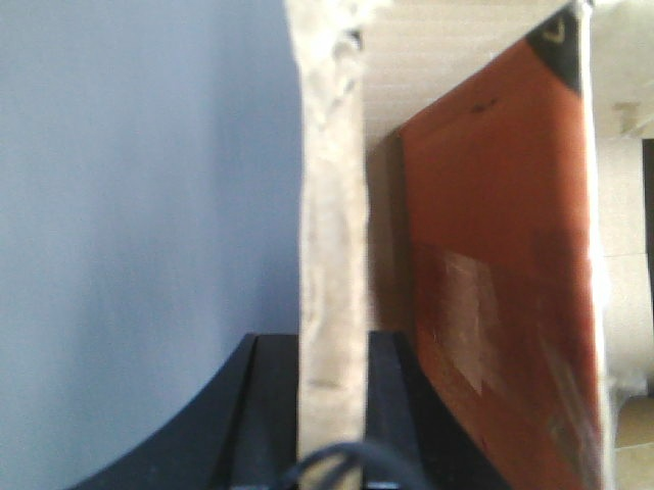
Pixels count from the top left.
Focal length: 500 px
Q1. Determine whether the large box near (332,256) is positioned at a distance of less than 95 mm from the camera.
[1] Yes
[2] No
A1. 1

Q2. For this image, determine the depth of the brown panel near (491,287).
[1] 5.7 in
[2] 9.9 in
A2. 1

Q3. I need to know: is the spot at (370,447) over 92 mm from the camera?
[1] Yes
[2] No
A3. 2

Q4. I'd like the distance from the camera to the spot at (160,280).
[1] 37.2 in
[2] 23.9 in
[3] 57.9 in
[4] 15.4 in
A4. 4

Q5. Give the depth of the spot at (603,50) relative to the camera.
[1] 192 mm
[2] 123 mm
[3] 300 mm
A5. 2

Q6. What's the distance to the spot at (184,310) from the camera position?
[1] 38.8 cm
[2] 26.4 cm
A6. 1

